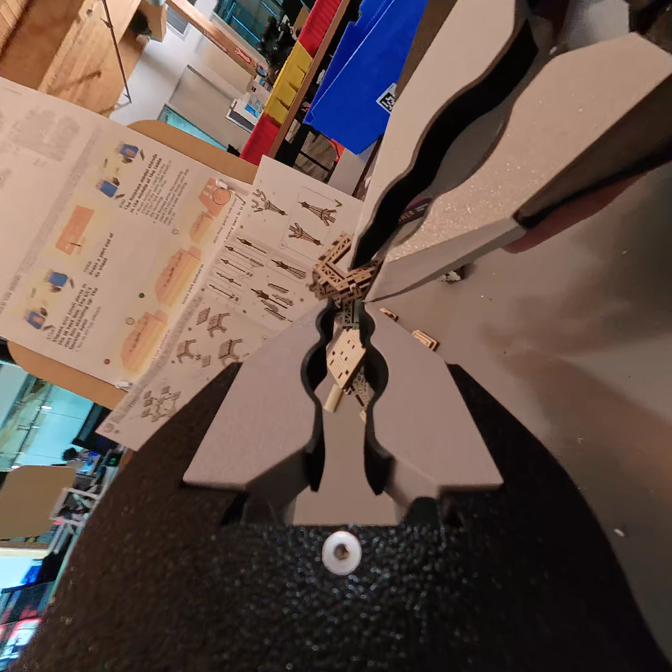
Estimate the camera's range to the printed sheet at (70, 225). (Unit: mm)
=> About 385 mm from the camera.
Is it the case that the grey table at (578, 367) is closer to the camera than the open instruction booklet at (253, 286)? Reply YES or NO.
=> YES
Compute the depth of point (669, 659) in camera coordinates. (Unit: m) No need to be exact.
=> Around 0.09 m.
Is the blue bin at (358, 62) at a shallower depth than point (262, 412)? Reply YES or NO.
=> NO
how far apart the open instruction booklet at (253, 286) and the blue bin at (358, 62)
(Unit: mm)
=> approx 301 mm
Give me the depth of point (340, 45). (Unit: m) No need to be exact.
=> Roughly 0.53 m from the viewpoint.
